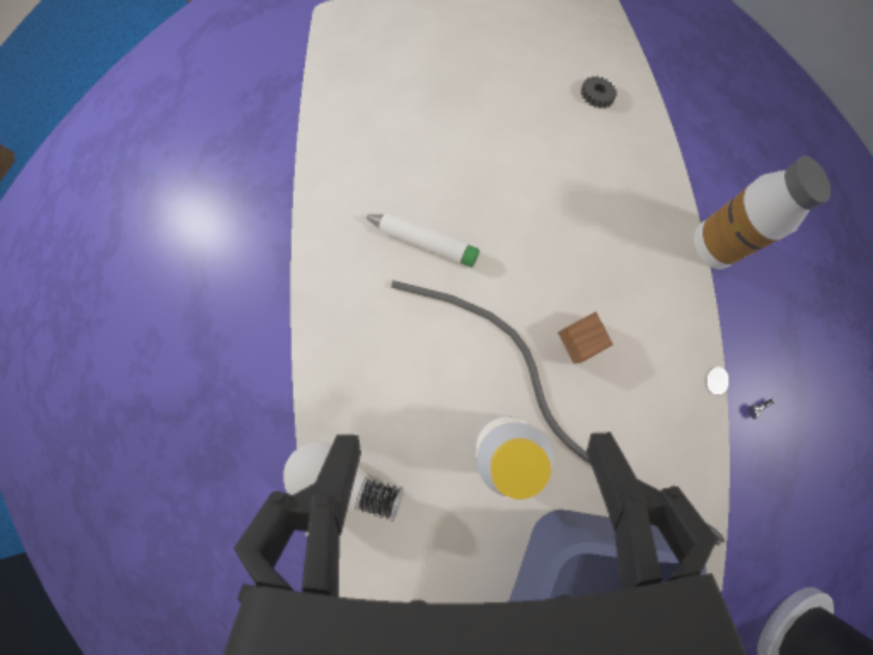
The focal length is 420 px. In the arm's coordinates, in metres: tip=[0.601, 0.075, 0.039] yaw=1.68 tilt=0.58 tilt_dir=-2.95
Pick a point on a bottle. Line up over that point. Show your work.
Bottle: pixel (514, 459)
Going straight down, the gripper lands at: (473, 419)
Offset right in the image ≈ 0.020 m
Offset up in the image ≈ -0.013 m
Image right, in the arm's axes = (cos(yaw), sin(yaw)) = (cos(1.68), sin(1.68)) = (-0.109, 0.994)
Image up, in the arm's axes = (-sin(yaw), cos(yaw)) = (-0.994, -0.109)
Move = offset right · image right + offset up · image up = 0.020 · (-0.109, 0.994) + (-0.013) · (-0.994, -0.109) = (0.011, 0.021) m
New position = tip + move = (0.601, 0.075) + (0.011, 0.021) = (0.612, 0.096) m
Distance to move = √(0.011² + 0.021²) = 0.024 m
Lined up already (within 0.02 m)? 0.024 ≥ 0.02, so no
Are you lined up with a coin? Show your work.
Coin: pixel (716, 381)
Going straight down, the gripper lands at: (473, 419)
Offset right in the image ≈ 0.192 m
Offset up in the image ≈ 0.022 m
Image right, in the arm's axes = (cos(yaw), sin(yaw)) = (cos(1.68), sin(1.68)) = (-0.109, 0.994)
Image up, in the arm's axes = (-sin(yaw), cos(yaw)) = (-0.994, -0.109)
Move = offset right · image right + offset up · image up = 0.192 · (-0.109, 0.994) + 0.022 · (-0.994, -0.109) = (-0.043, 0.188) m
New position = tip + move = (0.601, 0.075) + (-0.043, 0.188) = (0.558, 0.263) m
Distance to move = √((-0.043)² + 0.188²) = 0.193 m
Lined up (within 0.02 m)? 0.193 ≥ 0.02, so no
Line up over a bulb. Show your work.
Bulb: pixel (364, 488)
Going straight down, the gripper lands at: (473, 419)
Offset right in the image ≈ -0.070 m
Offset up in the image ≈ -0.045 m
Image right, in the arm's axes = (cos(yaw), sin(yaw)) = (cos(1.68), sin(1.68)) = (-0.109, 0.994)
Image up, in the arm's axes = (-sin(yaw), cos(yaw)) = (-0.994, -0.109)
Move = offset right · image right + offset up · image up = -0.070 · (-0.109, 0.994) + (-0.045) · (-0.994, -0.109) = (0.052, -0.065) m
New position = tip + move = (0.601, 0.075) + (0.052, -0.065) = (0.653, 0.010) m
Distance to move = √(0.052² + (-0.065)²) = 0.083 m
Lined up already (within 0.02 m)? 0.083 ≥ 0.02, so no
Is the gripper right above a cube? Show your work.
Cube: pixel (585, 338)
Going straight down, the gripper lands at: (473, 419)
Offset right in the image ≈ 0.074 m
Offset up in the image ≈ 0.054 m
Image right, in the arm's axes = (cos(yaw), sin(yaw)) = (cos(1.68), sin(1.68)) = (-0.109, 0.994)
Image up, in the arm's axes = (-sin(yaw), cos(yaw)) = (-0.994, -0.109)
Move = offset right · image right + offset up · image up = 0.074 · (-0.109, 0.994) + 0.054 · (-0.994, -0.109) = (-0.062, 0.068) m
New position = tip + move = (0.601, 0.075) + (-0.062, 0.068) = (0.539, 0.143) m
Distance to move = √((-0.062)² + 0.068²) = 0.092 m
Lined up (within 0.02 m)? 0.092 ≥ 0.02, so no
